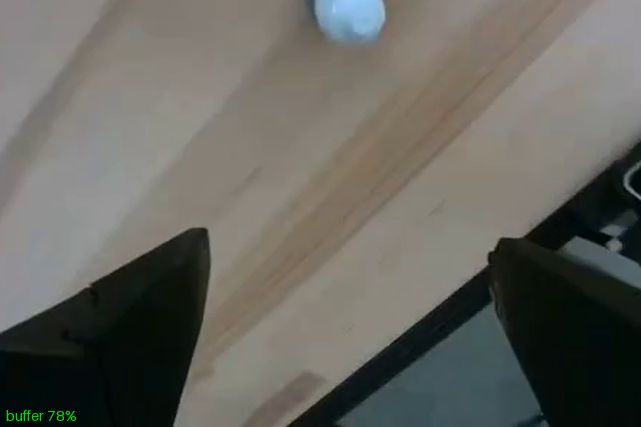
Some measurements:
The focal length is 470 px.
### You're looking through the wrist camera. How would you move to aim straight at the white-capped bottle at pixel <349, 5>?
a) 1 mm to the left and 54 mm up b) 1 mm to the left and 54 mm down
a

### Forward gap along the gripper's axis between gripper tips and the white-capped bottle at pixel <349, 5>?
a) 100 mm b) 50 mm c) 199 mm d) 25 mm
d

